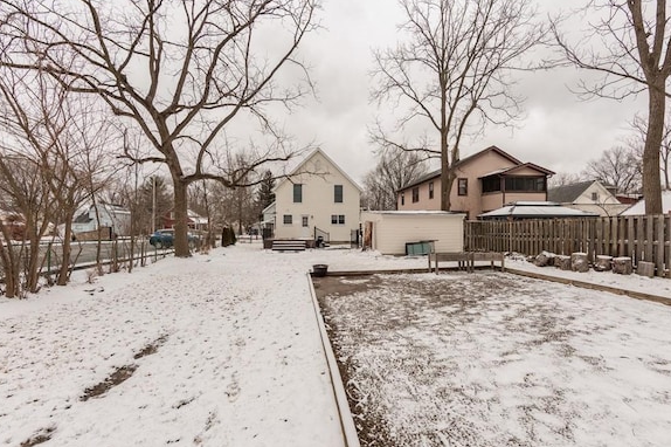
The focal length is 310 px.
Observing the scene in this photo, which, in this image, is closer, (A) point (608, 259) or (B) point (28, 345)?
(B) point (28, 345)

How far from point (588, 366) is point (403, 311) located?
9.39 feet

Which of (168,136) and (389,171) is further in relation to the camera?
(389,171)

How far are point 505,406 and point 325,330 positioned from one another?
8.43 ft

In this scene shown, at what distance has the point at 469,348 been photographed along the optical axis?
3.85 m

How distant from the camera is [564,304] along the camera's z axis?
5.87 metres

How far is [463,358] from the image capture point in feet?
11.6

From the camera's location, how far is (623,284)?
7156mm

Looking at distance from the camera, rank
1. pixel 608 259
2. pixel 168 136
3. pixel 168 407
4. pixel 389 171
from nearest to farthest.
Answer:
1. pixel 168 407
2. pixel 608 259
3. pixel 168 136
4. pixel 389 171

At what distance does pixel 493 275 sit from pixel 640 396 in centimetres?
747

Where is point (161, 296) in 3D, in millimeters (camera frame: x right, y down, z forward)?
(-3954, 1674, 7022)

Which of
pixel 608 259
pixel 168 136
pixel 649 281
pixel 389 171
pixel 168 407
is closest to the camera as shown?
pixel 168 407

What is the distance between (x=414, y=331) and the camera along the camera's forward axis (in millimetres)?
4561

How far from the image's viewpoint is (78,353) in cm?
385

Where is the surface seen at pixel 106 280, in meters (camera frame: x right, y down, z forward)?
(-6.31, 1.58, 8.54)

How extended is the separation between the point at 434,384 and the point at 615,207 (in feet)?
137

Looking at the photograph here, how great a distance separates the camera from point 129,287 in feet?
25.9

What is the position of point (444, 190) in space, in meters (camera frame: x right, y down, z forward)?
(7.02, -2.11, 19.64)

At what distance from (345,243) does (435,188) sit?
30.1 ft

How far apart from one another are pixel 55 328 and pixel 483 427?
6.01 m

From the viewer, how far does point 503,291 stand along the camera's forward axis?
7.21 m

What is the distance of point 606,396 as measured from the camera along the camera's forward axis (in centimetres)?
265

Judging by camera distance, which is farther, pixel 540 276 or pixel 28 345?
pixel 540 276
